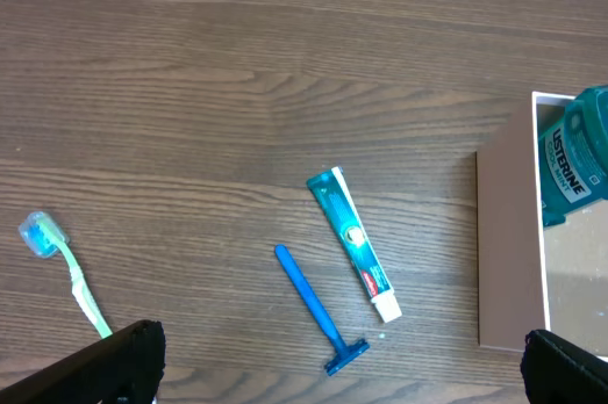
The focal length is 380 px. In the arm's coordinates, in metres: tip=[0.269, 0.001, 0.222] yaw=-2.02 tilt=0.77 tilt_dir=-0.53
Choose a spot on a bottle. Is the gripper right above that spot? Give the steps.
Bottle: pixel (600, 146)
Spot straight below the gripper: (318, 335)
Error right in the image ≈ 0.172 m
Error up in the image ≈ 0.114 m
Image right, in the arm's axes = (cos(yaw), sin(yaw)) = (cos(-2.02), sin(-2.02)) = (-0.434, -0.901)
Image up, in the arm's axes = (-sin(yaw), cos(yaw)) = (0.901, -0.434)
Move = error right · image right + error up · image up = 0.172 · (-0.434, -0.901) + 0.114 · (0.901, -0.434) = (0.028, -0.204) m
New position = tip + move = (0.269, 0.001) + (0.028, -0.204) = (0.297, -0.203) m
Length of the move = √(0.028² + (-0.204)²) = 0.206 m
Lined up (within 0.02 m)? 0.206 ≥ 0.02, so no
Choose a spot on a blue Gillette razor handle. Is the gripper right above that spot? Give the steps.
Blue Gillette razor handle: pixel (347, 352)
Spot straight below the gripper: (318, 335)
Error right in the image ≈ 0.023 m
Error up in the image ≈ -0.013 m
Image right, in the arm's axes = (cos(yaw), sin(yaw)) = (cos(-2.02), sin(-2.02)) = (-0.434, -0.901)
Image up, in the arm's axes = (-sin(yaw), cos(yaw)) = (0.901, -0.434)
Move = error right · image right + error up · image up = 0.023 · (-0.434, -0.901) + (-0.013) · (0.901, -0.434) = (-0.022, -0.015) m
New position = tip + move = (0.269, 0.001) + (-0.022, -0.015) = (0.247, -0.014) m
Length of the move = √((-0.022)² + (-0.015)²) = 0.027 m
Lined up (within 0.02 m)? 0.027 ≥ 0.02, so no
